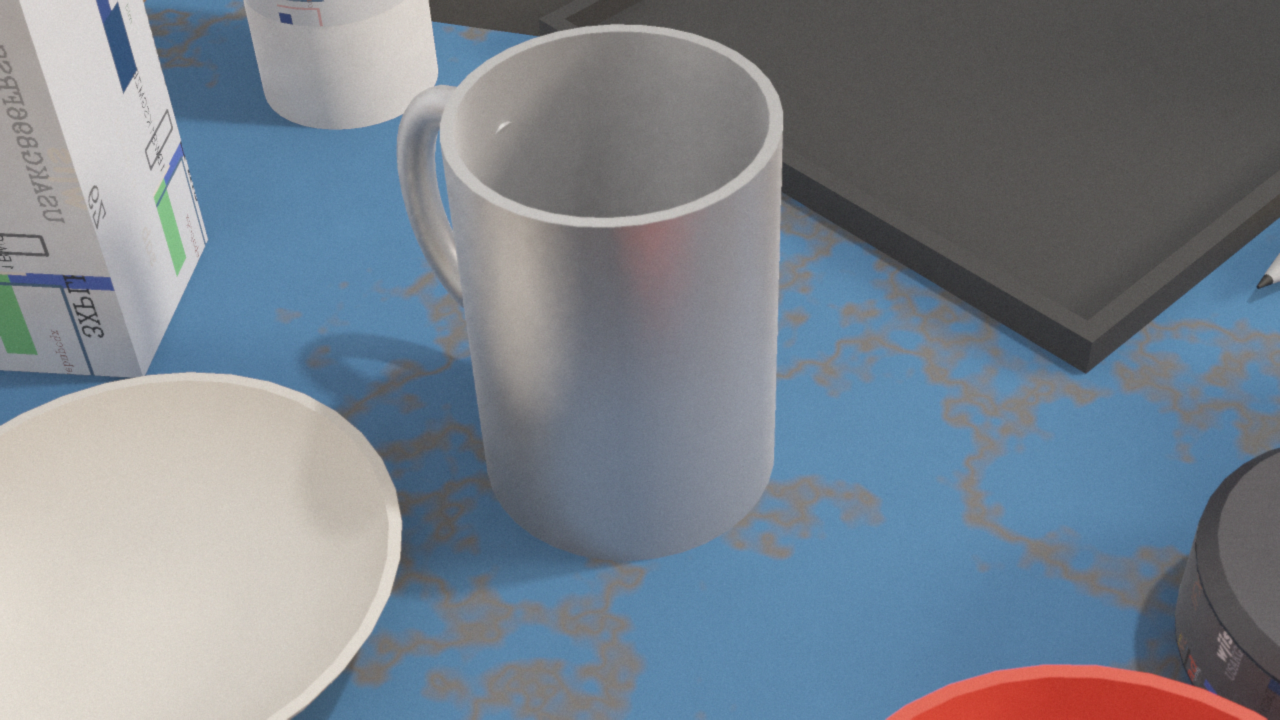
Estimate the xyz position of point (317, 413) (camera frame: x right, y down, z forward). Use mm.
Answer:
(-82, 14, 435)

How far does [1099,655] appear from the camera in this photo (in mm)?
404

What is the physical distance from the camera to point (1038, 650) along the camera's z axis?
405 millimetres

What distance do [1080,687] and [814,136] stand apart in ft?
0.82

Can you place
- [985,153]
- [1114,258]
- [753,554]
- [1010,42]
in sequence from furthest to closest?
[1010,42], [985,153], [1114,258], [753,554]

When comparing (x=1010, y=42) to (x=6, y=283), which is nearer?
(x=6, y=283)

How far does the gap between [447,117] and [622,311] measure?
6.1 centimetres

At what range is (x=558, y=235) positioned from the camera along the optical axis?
1.177 feet

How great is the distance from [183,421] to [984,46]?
0.30m

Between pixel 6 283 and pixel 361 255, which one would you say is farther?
pixel 361 255

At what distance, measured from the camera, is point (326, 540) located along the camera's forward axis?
1.398 ft

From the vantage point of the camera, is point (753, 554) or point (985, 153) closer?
point (753, 554)

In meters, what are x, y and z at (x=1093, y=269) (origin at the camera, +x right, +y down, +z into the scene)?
(0.133, -0.026, 0.499)

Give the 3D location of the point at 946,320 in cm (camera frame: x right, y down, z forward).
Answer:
(8.8, -1.1, 49.0)

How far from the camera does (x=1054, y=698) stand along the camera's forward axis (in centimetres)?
34.7

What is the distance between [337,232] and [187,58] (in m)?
0.12

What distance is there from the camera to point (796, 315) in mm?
494

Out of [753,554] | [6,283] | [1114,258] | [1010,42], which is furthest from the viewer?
[1010,42]

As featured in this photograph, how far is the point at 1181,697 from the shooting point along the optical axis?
0.34m

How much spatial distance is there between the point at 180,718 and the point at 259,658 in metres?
0.02

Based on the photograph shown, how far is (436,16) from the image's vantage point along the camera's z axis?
62.1cm

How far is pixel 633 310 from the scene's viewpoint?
14.63 inches

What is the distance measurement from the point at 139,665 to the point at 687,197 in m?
0.18
